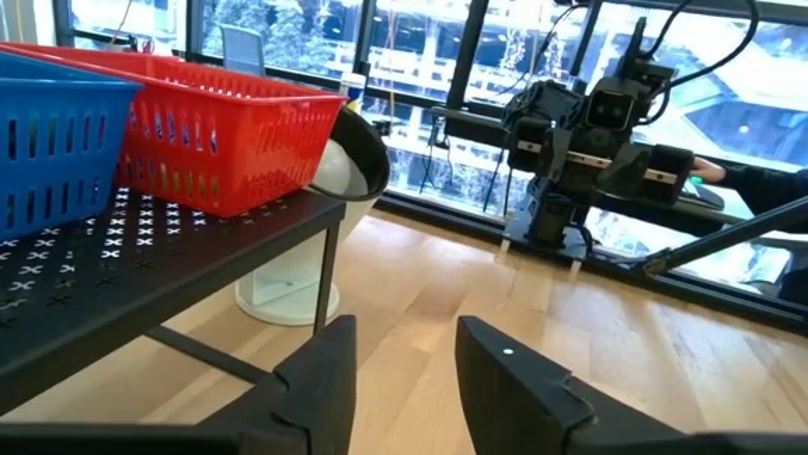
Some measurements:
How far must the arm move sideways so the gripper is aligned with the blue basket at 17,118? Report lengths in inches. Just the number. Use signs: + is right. -4.8
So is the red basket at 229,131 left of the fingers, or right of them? left
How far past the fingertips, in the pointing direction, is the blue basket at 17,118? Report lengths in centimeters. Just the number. 5.5
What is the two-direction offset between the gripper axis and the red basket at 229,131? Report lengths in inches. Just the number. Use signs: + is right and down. (-2.6, -1.6)
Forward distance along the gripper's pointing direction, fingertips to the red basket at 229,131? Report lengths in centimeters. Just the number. 9.9
